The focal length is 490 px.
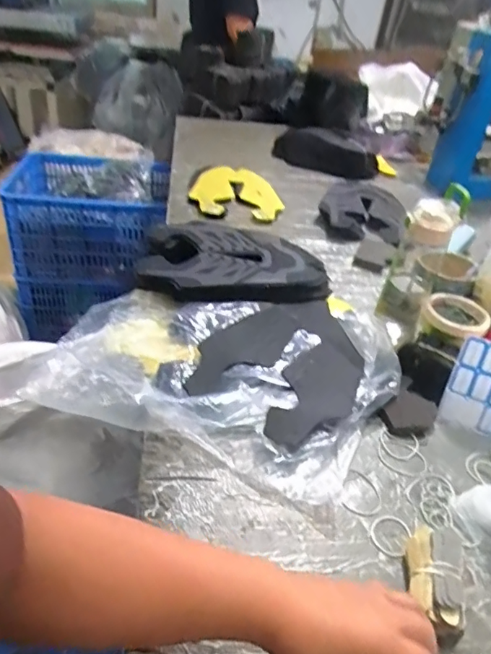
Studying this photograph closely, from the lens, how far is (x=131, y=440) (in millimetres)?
866

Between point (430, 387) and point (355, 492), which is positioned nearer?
point (355, 492)

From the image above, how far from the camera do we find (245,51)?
1655mm

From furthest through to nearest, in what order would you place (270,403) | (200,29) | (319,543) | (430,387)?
(200,29) → (430,387) → (270,403) → (319,543)

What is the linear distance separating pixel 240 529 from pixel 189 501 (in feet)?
0.198

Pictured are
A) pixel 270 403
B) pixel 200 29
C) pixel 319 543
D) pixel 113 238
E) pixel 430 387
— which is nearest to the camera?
pixel 319 543

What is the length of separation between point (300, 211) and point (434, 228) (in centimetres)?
49.3

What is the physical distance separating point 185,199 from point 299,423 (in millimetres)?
680

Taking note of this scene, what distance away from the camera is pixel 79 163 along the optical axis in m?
1.772

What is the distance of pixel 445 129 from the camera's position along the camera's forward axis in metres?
1.296

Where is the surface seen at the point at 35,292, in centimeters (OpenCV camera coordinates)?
(-71.1, -11.6, 166.8)

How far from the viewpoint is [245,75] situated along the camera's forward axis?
1629mm

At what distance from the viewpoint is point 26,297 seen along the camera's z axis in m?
1.677

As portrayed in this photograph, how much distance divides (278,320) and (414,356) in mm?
202

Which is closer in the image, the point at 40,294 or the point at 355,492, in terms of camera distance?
the point at 355,492

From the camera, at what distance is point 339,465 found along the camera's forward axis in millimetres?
564

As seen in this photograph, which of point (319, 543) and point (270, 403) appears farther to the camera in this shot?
point (270, 403)

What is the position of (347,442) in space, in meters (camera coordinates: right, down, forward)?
(0.123, 0.138, 0.591)

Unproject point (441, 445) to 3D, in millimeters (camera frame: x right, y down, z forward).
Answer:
(250, 151, 627)

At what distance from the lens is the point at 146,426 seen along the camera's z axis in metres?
0.581

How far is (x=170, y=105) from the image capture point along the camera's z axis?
99.19 inches

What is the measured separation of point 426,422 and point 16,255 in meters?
1.377

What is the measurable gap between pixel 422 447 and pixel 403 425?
37 mm
